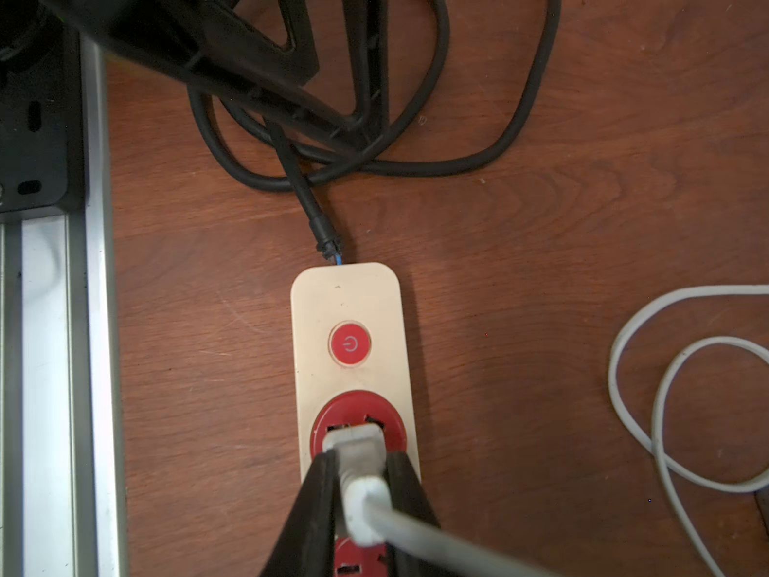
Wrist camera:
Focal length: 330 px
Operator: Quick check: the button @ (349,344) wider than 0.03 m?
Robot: no
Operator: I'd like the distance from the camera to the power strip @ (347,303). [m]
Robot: 0.130
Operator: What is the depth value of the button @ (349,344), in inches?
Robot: 5.0
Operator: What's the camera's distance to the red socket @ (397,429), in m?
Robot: 0.123
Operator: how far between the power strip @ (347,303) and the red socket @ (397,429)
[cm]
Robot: 4.8
